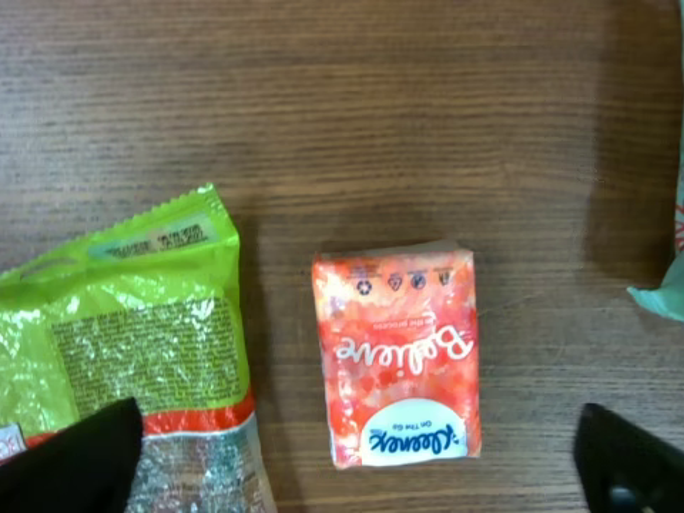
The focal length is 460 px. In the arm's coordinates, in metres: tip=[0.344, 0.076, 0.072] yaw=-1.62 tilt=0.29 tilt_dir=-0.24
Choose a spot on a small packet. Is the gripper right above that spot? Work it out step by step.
Small packet: at (395, 294)
Spot straight below the gripper: (348, 339)
Offset right in the image ~ 0.015 m
Offset up in the image ~ 0.016 m
Image right, in the arm's axes = (cos(yaw), sin(yaw)) = (cos(-1.62), sin(-1.62)) = (-0.049, -0.999)
Image up, in the arm's axes = (-sin(yaw), cos(yaw)) = (0.999, -0.049)
Move = offset right * image right + offset up * image up = 0.015 * (-0.049, -0.999) + 0.016 * (0.999, -0.049) = (0.015, -0.016) m
New position = tip + move = (0.344, 0.076) + (0.015, -0.016) = (0.359, 0.060) m
Length of the move = sqrt(0.015**2 + (-0.016)**2) = 0.022 m
Lined up (within 0.02 m)? 0.022 >= 0.02, so no
